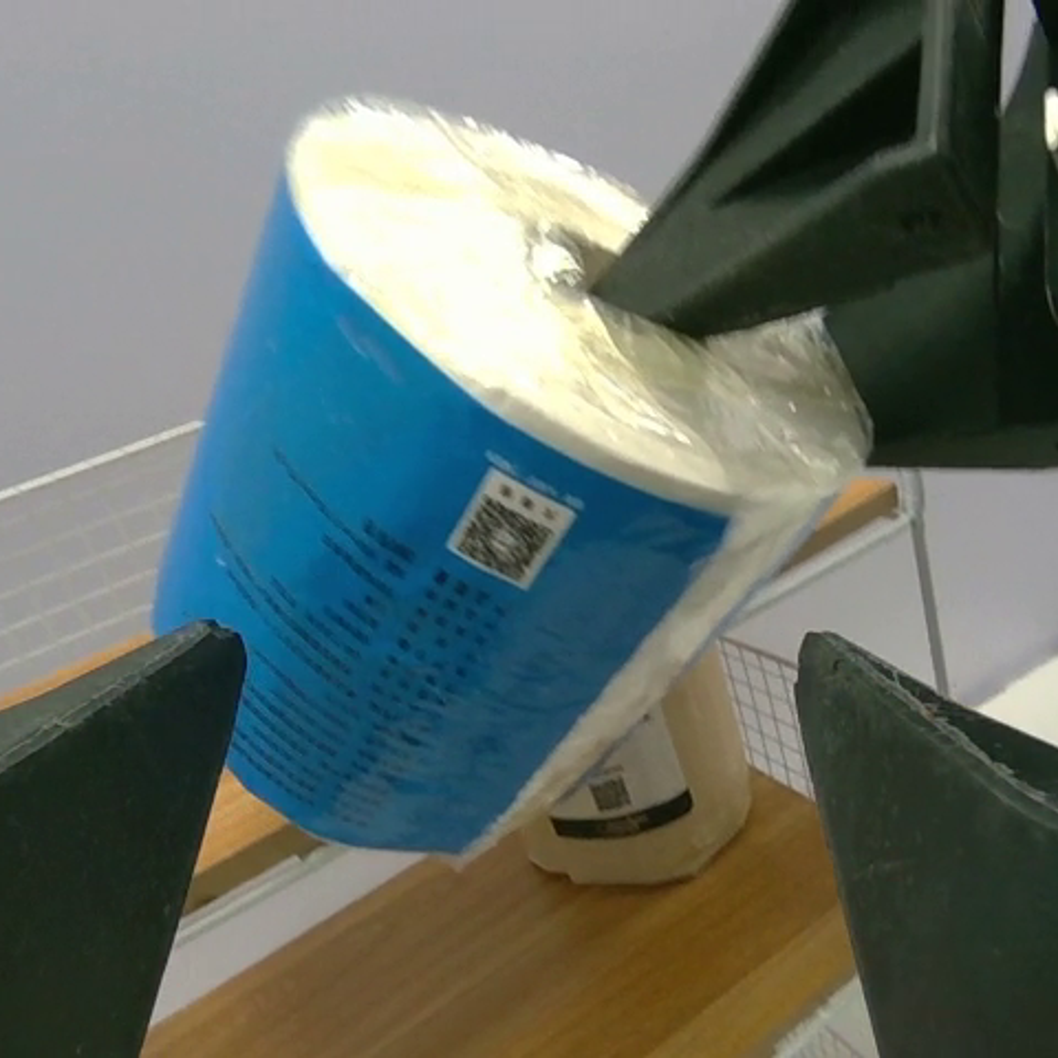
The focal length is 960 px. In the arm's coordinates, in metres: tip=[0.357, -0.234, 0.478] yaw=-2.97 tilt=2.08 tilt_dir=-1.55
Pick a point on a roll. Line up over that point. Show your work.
Roll: pixel (508, 479)
Where the gripper would land: (512, 649)
Offset right in the image ≈ 0.008 m
Offset up in the image ≈ -0.010 m (as if seen from straight overhead; perspective puts the point's pixel above the landing spot)
Image right, in the arm's axes = (cos(yaw), sin(yaw)) = (cos(-2.97), sin(-2.97)) = (-0.985, -0.171)
Image up, in the arm's axes = (-sin(yaw), cos(yaw)) = (0.171, -0.985)
Move = offset right × image right + offset up × image up = 0.008 × (-0.985, -0.171) + (-0.010) × (0.171, -0.985) = (-0.010, 0.008) m
Target = tip + move = (0.357, -0.234) + (-0.010, 0.008) = (0.347, -0.226) m
Distance to move = √((-0.010)² + 0.008²) = 0.013 m
Already lined up (within 0.02 m)? 0.013 < 0.02, so yes
